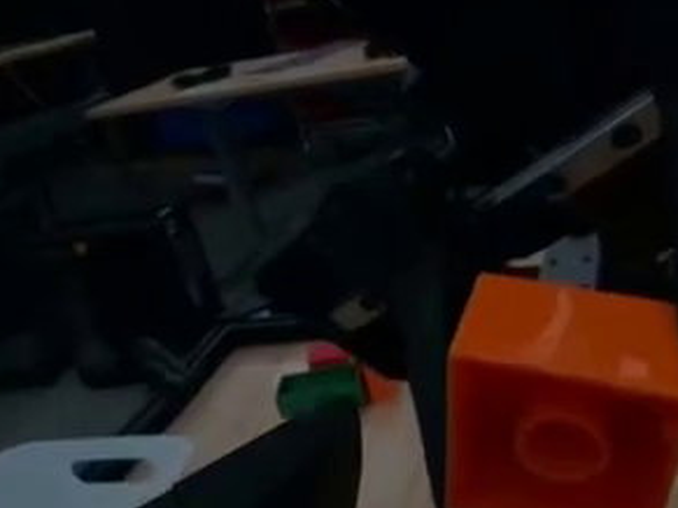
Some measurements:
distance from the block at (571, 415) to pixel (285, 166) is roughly 12.6 ft
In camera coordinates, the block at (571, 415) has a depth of 0.3 ft.
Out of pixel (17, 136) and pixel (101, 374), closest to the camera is pixel (101, 374).
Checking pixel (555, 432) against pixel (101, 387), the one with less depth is pixel (555, 432).
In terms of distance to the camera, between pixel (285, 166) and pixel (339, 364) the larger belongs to pixel (285, 166).
